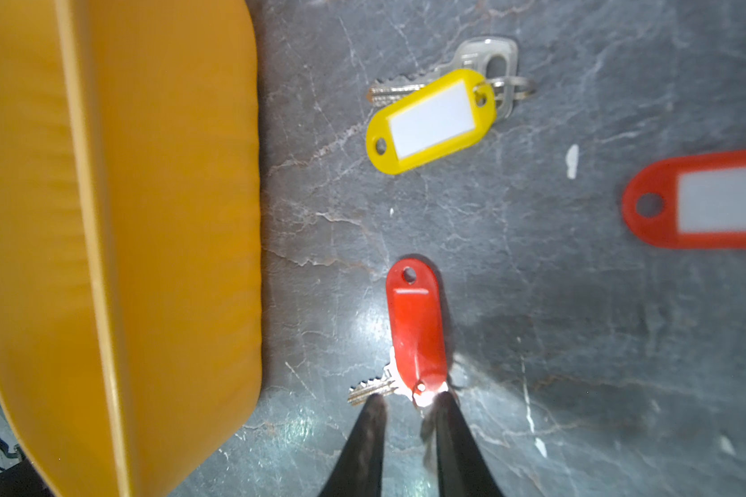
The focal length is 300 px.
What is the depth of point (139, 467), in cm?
10.1
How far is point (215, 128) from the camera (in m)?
0.113
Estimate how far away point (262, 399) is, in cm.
16.9
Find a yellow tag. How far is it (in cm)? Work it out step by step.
Location: (440, 120)
Opposite edges: (369, 158), (493, 91)
Size in the image = √((493 − 369)² + (158 − 91)²) = 141 px
Physical size ≈ 4.8 cm
Depth = focal length × physical size ÷ size in the image = 300 × 4.8 ÷ 141 = 10.2 cm
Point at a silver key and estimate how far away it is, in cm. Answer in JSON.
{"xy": [477, 51], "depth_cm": 9.3}
